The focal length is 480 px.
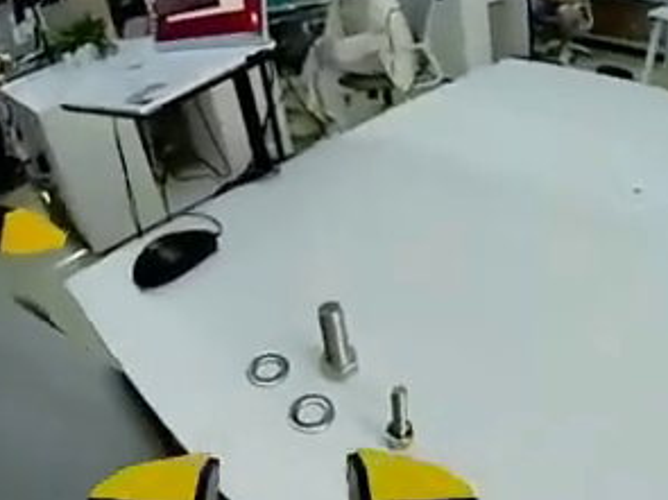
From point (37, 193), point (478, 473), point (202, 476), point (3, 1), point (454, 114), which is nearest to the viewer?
point (202, 476)

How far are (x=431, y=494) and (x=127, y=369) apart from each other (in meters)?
0.396

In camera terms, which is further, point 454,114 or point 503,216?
point 454,114

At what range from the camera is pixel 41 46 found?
127.92 inches

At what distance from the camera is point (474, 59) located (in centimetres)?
349.1

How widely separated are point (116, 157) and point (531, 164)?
6.247 ft

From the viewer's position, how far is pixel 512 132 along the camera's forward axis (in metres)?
0.746

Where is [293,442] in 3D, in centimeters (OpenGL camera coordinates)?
(-2.7, -14.2, -33.5)

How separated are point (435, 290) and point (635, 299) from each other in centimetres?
20.5

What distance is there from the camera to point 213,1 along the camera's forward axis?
0.734m

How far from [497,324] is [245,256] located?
288mm

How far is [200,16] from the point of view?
0.771m

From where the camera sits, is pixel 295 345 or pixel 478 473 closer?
pixel 478 473

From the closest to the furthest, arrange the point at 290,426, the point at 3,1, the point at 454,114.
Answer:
the point at 290,426, the point at 454,114, the point at 3,1

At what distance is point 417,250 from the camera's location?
1.692ft

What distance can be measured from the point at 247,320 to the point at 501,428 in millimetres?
255

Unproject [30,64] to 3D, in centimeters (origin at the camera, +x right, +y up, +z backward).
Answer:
(-247.9, 157.4, -319.7)

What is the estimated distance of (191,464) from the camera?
0.096 metres

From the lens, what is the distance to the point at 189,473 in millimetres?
91

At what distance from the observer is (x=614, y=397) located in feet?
1.053

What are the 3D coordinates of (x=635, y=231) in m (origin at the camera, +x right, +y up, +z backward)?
(0.357, 0.020, -0.485)

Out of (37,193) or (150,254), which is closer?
(150,254)

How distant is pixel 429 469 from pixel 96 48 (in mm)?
3351
